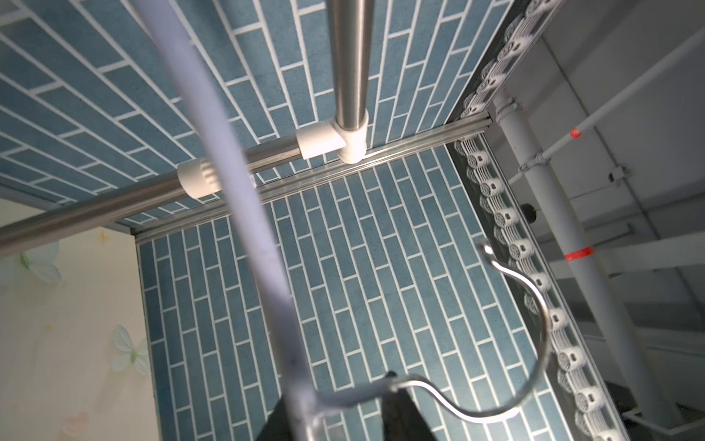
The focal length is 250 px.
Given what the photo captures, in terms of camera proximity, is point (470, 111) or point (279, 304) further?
point (470, 111)

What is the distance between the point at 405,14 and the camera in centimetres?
34.3

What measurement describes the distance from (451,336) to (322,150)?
525mm

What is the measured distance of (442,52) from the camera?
0.423 metres

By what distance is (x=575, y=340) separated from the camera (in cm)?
54.9

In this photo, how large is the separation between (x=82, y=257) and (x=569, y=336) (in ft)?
3.356

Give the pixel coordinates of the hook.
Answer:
(546, 332)

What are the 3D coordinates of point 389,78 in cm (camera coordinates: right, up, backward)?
(8.0, 26.4, -43.9)

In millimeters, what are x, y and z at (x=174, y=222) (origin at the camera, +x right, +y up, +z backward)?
(-437, 34, -634)

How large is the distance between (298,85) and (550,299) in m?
0.680

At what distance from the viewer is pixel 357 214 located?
0.637 metres

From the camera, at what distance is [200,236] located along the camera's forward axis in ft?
2.109

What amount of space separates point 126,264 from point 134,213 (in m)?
0.480

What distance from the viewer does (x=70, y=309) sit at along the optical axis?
1.399 ft

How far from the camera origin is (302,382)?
77mm

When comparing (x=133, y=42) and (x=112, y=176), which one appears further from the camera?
(x=112, y=176)

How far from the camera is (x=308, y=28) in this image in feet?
1.054

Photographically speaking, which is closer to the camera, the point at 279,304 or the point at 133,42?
the point at 279,304
